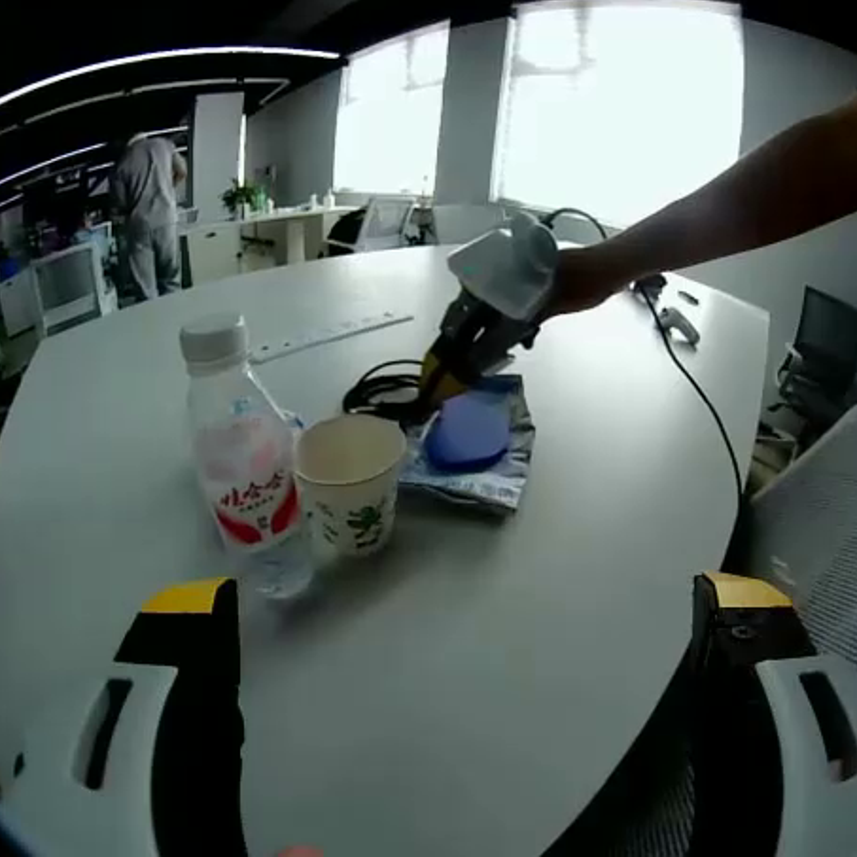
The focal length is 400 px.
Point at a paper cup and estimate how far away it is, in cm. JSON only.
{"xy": [349, 458], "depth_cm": 26.6}
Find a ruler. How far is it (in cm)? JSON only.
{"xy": [269, 350], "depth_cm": 53.2}
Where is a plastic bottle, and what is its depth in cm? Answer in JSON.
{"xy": [239, 430], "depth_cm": 16.3}
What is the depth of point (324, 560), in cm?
25.6
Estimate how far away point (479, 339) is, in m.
0.36
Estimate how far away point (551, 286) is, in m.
0.30
